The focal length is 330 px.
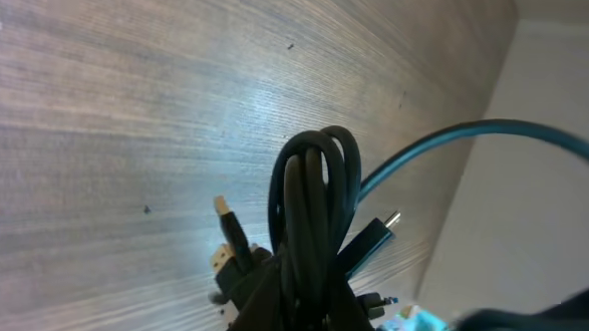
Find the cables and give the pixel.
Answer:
(314, 193)

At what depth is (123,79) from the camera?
21.0 cm

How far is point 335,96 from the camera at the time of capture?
1.194 ft

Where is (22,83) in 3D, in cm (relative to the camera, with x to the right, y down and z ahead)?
(-14.5, -4.4, 17.6)

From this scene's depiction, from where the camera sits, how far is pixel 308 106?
1.111 feet

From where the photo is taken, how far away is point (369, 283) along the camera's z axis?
62.1 centimetres

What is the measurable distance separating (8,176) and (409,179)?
55.1cm

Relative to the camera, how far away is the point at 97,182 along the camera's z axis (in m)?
0.219

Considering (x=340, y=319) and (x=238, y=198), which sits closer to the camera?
(x=340, y=319)

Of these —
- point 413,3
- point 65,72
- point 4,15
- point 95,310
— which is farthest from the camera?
point 413,3

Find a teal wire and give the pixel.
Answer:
[465,132]

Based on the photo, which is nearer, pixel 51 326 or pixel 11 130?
pixel 11 130

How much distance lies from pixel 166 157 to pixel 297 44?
155mm

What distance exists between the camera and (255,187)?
0.322 meters

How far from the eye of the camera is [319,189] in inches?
3.65

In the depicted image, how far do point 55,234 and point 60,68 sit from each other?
10.4 centimetres

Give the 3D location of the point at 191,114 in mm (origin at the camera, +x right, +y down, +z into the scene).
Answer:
(-78, -39, 250)

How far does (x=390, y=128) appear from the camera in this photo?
48.0cm

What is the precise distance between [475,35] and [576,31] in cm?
30.7
